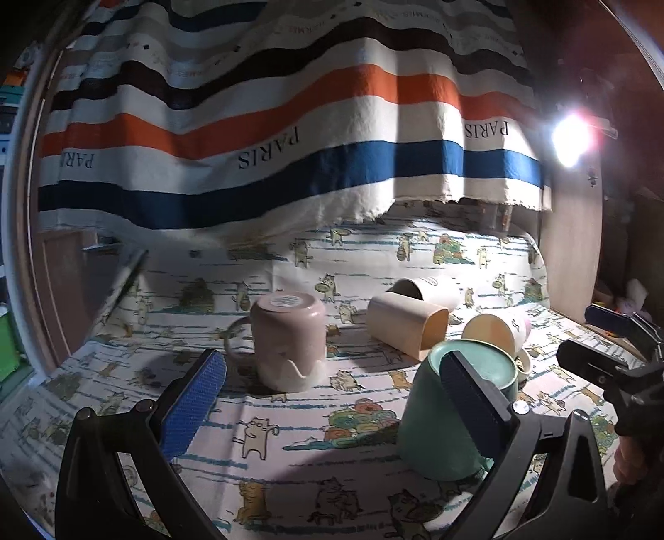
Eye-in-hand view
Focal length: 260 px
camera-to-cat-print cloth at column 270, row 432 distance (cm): 19.4
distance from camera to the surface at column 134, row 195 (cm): 31.0
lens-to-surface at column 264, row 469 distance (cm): 15.3
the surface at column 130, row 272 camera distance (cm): 36.6
